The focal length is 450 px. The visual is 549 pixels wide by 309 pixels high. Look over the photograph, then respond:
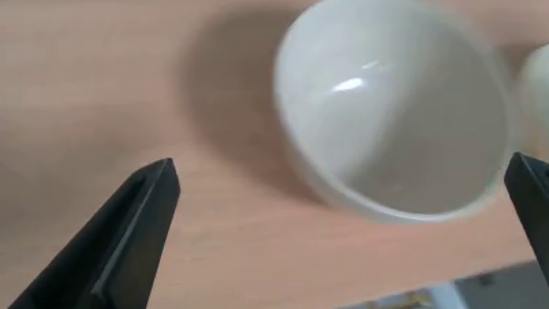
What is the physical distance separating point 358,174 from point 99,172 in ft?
0.550

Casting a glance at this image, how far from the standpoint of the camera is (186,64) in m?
0.325

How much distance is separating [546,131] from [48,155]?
14.89 inches

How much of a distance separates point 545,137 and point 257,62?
246 mm

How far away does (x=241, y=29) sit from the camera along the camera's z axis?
0.343m

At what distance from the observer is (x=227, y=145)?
31.0 centimetres

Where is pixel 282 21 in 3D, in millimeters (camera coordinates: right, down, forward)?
(7, -102, 352)

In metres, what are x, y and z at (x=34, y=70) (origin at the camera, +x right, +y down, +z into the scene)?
(-0.152, -0.053, 0.302)

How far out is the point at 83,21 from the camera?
32.0 centimetres

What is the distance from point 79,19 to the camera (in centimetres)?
32.0

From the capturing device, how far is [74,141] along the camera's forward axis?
29.3 cm

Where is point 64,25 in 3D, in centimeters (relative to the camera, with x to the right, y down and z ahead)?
(-13.9, -8.5, 31.6)

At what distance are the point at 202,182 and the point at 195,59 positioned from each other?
0.091 m

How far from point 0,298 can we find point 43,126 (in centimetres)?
10.5

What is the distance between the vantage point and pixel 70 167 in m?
0.287

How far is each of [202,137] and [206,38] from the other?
77 millimetres

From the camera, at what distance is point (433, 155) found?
0.953 ft

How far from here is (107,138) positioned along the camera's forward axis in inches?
11.70
